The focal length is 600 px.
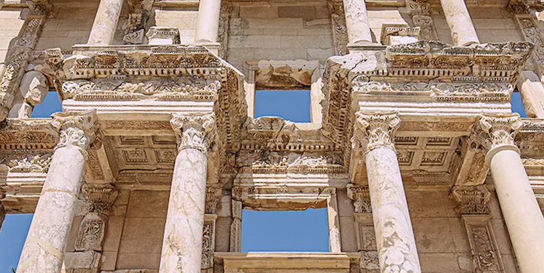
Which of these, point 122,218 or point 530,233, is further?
point 122,218

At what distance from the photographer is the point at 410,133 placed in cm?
1127

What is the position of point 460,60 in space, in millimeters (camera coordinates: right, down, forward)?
(3584, -1443, 11326)

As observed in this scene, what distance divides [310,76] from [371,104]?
4746mm

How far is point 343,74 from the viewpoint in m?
11.5

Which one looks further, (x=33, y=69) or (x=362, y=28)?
(x=33, y=69)

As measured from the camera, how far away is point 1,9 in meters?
15.9

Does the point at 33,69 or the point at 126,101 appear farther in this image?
the point at 33,69

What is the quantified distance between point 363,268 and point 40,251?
19.3 feet

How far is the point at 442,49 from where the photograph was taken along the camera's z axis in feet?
37.1

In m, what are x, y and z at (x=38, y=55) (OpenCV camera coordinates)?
(-6.17, -2.12, 16.20)

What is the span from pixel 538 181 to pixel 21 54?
1313cm

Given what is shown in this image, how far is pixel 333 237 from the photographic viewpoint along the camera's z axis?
12111 millimetres

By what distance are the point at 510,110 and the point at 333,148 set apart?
388cm

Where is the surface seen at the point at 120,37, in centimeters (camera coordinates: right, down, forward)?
(-412, -266, 1659)

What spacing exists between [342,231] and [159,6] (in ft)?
30.0

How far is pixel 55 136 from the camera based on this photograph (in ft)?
43.0

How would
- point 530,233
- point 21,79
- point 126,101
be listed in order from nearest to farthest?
point 530,233 < point 126,101 < point 21,79

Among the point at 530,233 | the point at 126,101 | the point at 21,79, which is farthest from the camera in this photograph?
the point at 21,79

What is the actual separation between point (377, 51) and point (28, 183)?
7793 mm

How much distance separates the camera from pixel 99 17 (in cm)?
1348

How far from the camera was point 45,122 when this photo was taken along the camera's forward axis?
43.0 feet

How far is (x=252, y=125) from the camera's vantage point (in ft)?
43.8
